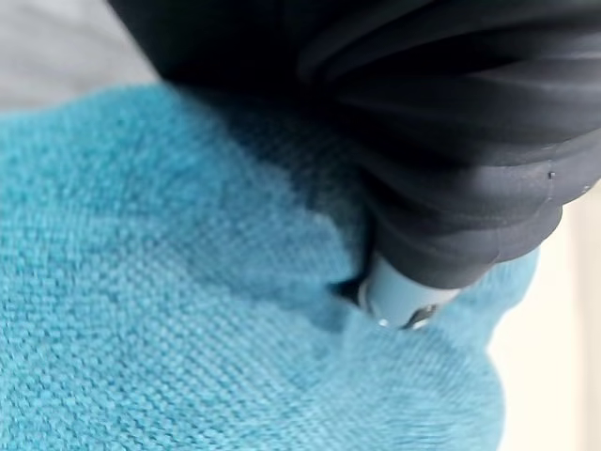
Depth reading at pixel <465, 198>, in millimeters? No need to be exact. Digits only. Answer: 65
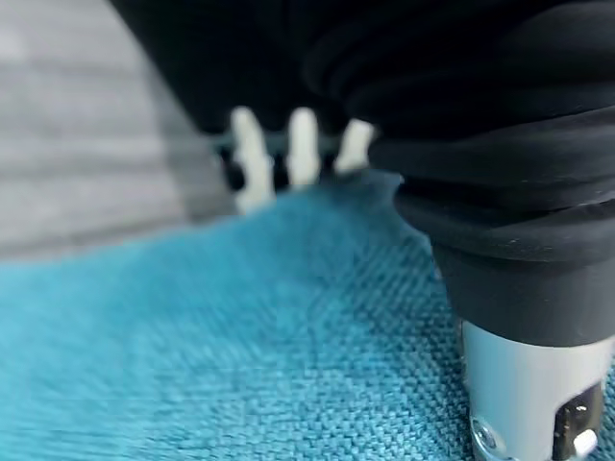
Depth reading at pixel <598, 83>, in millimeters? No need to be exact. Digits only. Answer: 52
